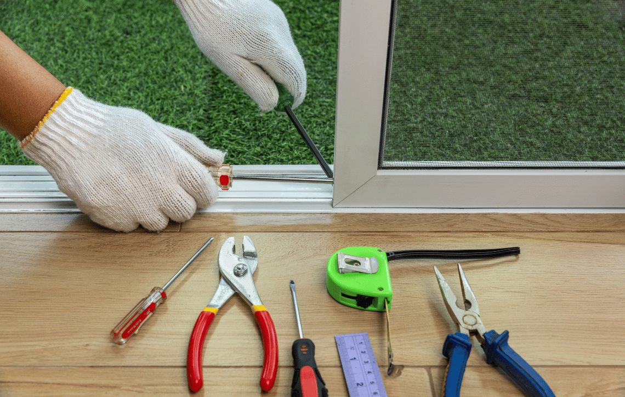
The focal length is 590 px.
Can you estimate how wide the green tape measure located at [360, 278] actually is? About 5.5 cm
What distance is the white knit glove located at [123, 164] from the camera at? About 53.0 cm
What's the distance from my viewpoint to the slip joint pliers located at [223, 293]? About 48.7 cm
How much jaw opening does the white knit glove located at [123, 164] require? About 10.5 cm
So how long's the slip joint pliers located at [223, 293]? About 12.8 cm
What is the true 3D distance from the white knit glove located at [123, 164] to the slip joint pliers located at [223, 293]? About 15.0 cm
Range to the green tape measure located at [360, 278]? About 48.6 cm
